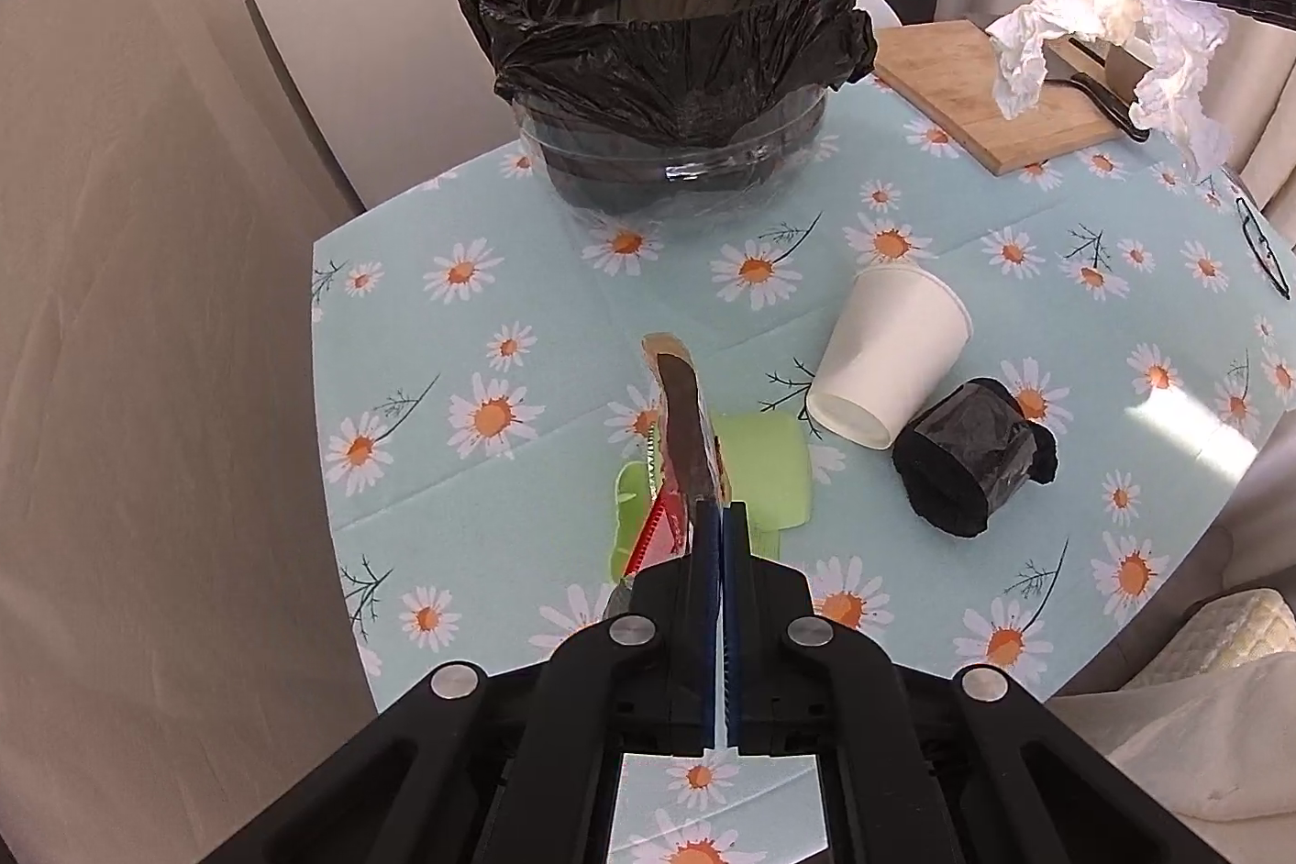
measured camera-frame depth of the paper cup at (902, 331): 29.4 cm.
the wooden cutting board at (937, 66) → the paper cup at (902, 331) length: 40.1 cm.
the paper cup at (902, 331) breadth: 6.6 cm.
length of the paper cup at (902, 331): 10.4 cm.
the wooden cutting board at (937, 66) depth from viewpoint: 50.7 cm.
